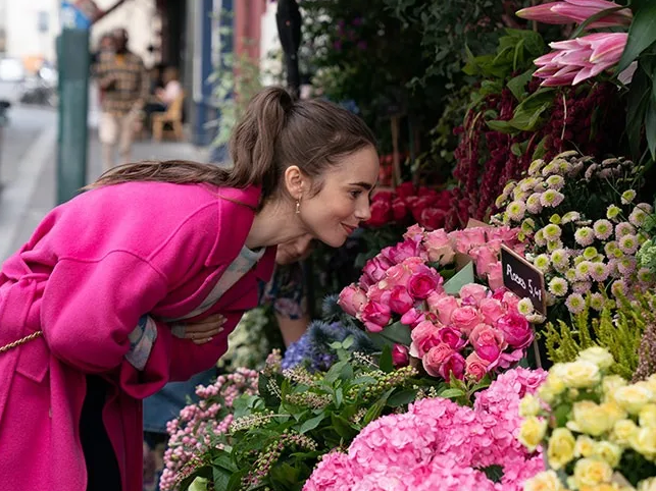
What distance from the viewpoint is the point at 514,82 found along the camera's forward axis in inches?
101

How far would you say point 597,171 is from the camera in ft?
7.94

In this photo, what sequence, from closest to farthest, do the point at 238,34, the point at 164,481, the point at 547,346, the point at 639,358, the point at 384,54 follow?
the point at 639,358 → the point at 547,346 → the point at 164,481 → the point at 384,54 → the point at 238,34

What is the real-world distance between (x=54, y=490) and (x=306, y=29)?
3010 millimetres

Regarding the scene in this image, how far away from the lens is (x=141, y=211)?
90.0 inches

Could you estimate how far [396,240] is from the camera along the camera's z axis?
11.5ft

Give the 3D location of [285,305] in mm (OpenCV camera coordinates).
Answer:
(-148, 206, 3910)

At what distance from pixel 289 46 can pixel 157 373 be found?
189 centimetres

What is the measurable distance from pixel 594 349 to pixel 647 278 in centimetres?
67

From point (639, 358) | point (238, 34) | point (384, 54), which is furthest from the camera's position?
point (238, 34)

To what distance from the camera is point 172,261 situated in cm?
223

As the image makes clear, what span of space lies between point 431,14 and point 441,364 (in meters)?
1.83

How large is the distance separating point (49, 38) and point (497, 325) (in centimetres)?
7729

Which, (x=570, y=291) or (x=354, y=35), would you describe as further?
(x=354, y=35)

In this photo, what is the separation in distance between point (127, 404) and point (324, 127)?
30.3 inches

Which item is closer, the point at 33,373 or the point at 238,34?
the point at 33,373

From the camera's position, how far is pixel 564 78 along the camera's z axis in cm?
216

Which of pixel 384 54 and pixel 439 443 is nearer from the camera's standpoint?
pixel 439 443

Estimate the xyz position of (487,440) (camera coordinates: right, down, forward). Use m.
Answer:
(0.26, 0.32, 1.83)

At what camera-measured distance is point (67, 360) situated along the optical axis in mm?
2302

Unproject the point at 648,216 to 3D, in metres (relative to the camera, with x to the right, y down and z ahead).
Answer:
(0.63, -0.06, 2.20)

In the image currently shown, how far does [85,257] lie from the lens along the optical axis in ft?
7.41

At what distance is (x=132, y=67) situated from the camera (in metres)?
13.4
